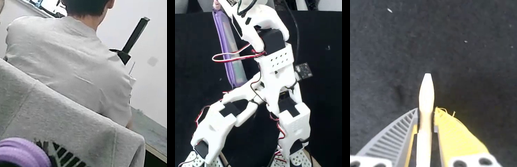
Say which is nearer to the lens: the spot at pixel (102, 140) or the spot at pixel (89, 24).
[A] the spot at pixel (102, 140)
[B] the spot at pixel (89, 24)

[A]

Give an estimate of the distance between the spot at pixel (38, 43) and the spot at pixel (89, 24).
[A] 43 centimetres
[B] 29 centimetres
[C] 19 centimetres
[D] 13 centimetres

[C]

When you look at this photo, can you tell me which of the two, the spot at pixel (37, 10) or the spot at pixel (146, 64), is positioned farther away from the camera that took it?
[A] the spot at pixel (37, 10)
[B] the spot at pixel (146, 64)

[A]

